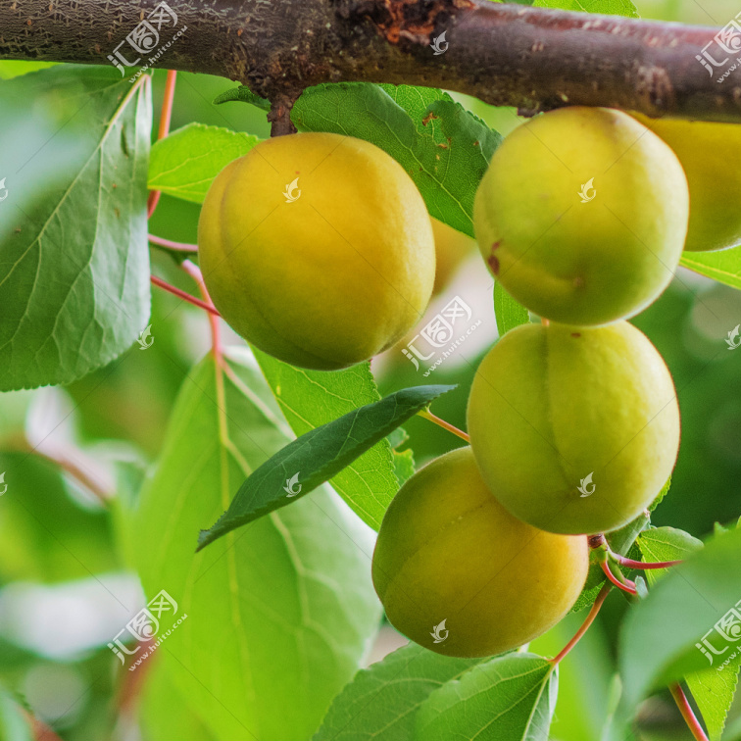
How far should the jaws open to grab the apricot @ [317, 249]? 4.0cm
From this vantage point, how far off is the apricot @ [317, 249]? 21.8cm
